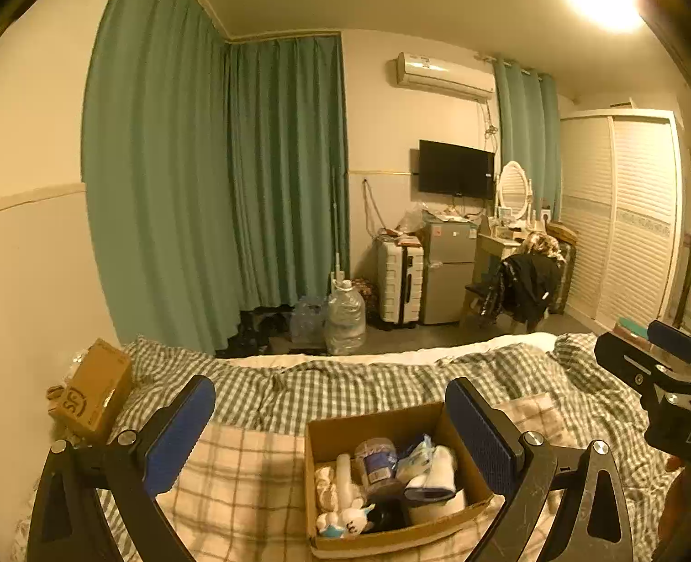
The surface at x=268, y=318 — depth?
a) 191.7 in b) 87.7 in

b) 87.7 in

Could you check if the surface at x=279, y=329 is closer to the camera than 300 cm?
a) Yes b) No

a) Yes

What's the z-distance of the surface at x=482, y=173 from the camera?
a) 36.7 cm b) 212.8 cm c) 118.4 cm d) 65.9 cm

b) 212.8 cm

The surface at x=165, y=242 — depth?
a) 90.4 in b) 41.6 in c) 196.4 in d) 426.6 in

b) 41.6 in

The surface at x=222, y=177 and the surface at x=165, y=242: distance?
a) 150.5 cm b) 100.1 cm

b) 100.1 cm

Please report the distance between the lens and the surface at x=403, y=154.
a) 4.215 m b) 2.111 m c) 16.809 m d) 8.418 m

b) 2.111 m

